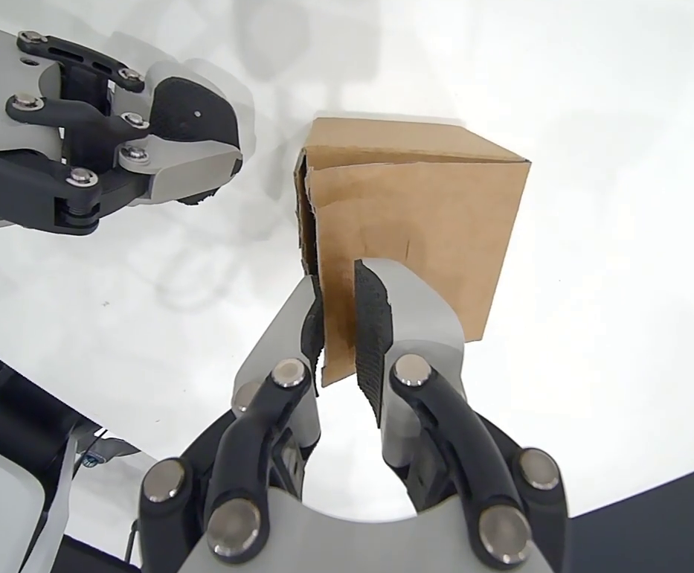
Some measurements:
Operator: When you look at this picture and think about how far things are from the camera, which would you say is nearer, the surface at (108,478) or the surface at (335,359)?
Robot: That would be the surface at (335,359).
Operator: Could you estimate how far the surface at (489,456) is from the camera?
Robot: Roughly 67 mm from the viewpoint.
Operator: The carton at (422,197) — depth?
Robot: Close to 122 mm.
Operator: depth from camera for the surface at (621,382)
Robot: It's 275 mm away.
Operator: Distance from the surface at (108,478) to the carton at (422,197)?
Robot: I'd say 1910 mm.
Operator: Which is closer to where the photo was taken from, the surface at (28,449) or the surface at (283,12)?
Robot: That's the surface at (283,12).
